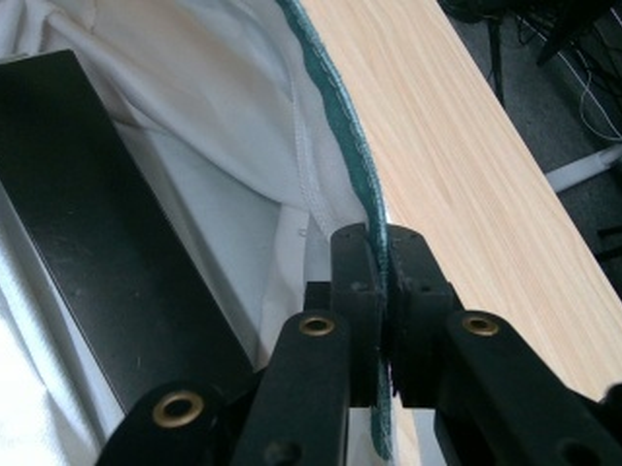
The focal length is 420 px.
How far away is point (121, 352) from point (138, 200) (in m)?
0.062

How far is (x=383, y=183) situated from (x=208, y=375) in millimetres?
187

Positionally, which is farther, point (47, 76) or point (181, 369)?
point (47, 76)

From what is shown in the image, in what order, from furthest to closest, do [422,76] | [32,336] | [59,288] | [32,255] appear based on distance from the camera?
[422,76] → [32,255] → [32,336] → [59,288]

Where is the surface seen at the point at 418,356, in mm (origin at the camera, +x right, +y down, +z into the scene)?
(20, 23, 78)

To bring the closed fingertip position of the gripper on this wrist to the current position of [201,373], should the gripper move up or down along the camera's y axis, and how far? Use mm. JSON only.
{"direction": "down", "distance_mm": 48}

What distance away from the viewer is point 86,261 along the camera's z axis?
0.557ft

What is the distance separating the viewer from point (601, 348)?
31.9cm

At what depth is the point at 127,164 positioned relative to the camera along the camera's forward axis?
0.612 ft

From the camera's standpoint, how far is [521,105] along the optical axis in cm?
140.3

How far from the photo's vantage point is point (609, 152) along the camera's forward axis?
1385 mm

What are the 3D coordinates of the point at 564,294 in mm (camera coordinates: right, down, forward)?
(203, 49, 325)

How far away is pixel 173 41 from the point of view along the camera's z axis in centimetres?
22.6

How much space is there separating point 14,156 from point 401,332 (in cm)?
17.3

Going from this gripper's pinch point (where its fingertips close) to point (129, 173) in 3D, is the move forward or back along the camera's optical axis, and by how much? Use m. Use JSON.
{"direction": "forward", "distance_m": 0.074}

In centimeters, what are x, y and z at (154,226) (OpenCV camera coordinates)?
(-6.5, -0.3, 18.1)

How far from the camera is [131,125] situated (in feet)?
0.825

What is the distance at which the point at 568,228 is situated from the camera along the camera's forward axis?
0.352 meters

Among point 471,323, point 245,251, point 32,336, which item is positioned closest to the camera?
point 471,323

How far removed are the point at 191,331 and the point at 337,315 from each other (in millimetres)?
113

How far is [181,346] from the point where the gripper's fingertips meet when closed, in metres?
0.095

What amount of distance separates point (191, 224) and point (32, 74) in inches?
3.91

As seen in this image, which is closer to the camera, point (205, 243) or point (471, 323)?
point (471, 323)

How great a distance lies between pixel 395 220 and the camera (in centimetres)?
29.5

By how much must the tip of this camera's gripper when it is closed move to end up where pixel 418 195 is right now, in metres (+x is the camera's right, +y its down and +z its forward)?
(0.064, -0.035, 0.197)

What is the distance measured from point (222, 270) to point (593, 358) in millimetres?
289
